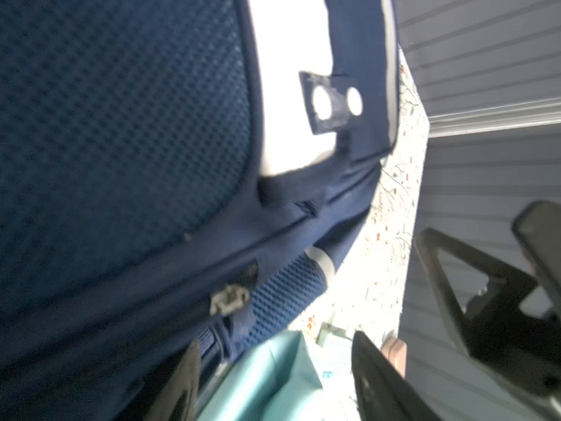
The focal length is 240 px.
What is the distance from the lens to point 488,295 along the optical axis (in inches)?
6.21

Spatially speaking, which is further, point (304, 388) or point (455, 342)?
point (304, 388)

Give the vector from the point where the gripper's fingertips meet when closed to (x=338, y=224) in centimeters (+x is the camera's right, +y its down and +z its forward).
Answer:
(4.2, -4.1, 6.7)

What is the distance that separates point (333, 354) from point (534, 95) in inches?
24.63

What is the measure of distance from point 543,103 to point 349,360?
62.2 cm

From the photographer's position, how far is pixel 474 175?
577 mm

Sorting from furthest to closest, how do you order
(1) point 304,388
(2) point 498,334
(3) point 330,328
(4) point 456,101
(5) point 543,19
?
(4) point 456,101, (5) point 543,19, (3) point 330,328, (1) point 304,388, (2) point 498,334

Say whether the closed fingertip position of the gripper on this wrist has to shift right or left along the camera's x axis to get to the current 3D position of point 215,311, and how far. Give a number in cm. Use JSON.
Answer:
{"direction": "left", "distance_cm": 2.2}

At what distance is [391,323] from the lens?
0.510m

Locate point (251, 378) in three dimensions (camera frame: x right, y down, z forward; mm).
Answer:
(-24, 130, 196)

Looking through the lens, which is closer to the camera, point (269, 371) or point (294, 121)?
point (294, 121)

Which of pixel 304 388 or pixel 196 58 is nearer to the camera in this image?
pixel 196 58

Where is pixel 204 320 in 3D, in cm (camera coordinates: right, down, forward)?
(-2.9, 3.9, 8.9)

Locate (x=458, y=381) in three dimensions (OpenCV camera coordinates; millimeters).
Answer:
(378, 342, 516)

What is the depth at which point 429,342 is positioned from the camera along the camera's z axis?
560 millimetres

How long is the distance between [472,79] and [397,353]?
1.771 feet

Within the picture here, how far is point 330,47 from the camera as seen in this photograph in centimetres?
10.9

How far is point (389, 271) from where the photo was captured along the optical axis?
48.0 cm

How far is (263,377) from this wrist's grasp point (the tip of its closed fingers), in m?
0.139

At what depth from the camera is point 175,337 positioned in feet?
0.267

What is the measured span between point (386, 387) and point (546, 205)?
81 millimetres

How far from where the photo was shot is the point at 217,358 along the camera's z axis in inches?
4.14

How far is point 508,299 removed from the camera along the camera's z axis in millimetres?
156

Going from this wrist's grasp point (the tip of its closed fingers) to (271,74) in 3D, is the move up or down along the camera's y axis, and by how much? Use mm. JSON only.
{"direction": "up", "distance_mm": 93}

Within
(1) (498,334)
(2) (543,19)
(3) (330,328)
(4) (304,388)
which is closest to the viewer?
(1) (498,334)

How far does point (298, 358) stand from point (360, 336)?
0.160 m

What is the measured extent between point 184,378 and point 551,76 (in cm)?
70.4
